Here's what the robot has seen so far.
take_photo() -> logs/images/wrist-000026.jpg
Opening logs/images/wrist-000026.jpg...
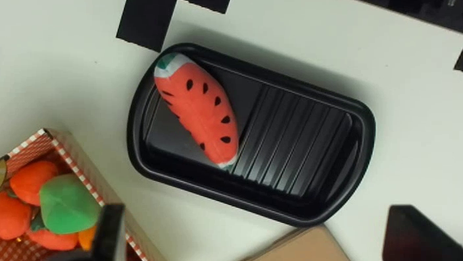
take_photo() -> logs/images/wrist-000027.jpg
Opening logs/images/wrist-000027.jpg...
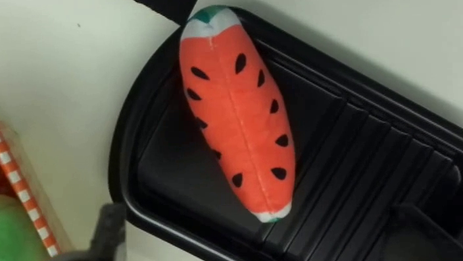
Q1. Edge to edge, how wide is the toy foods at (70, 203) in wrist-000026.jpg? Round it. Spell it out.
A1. six centimetres

